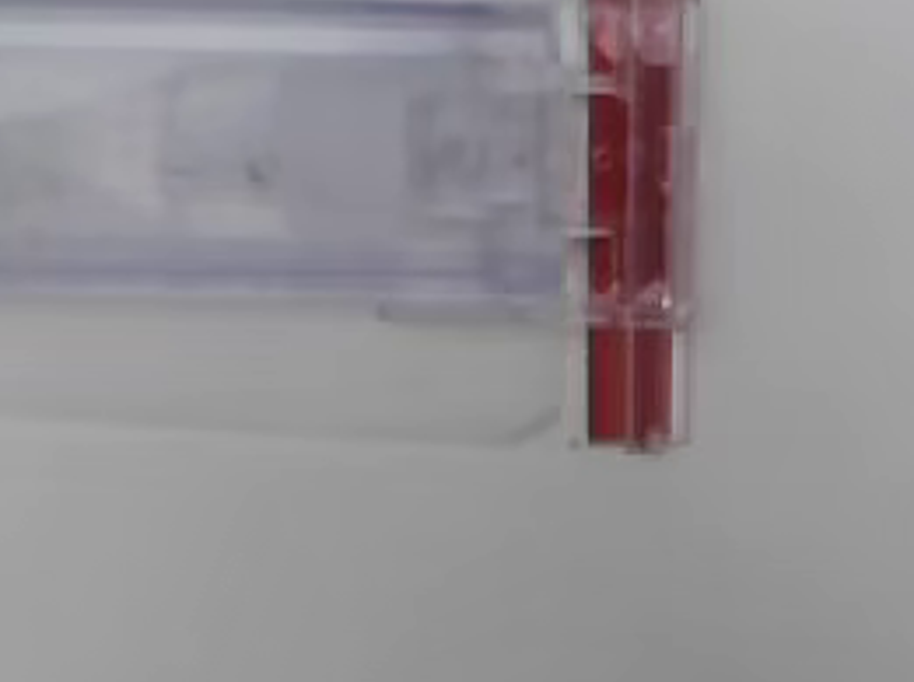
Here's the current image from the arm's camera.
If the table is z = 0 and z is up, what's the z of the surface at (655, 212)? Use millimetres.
0 millimetres.
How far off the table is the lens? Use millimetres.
194 millimetres.
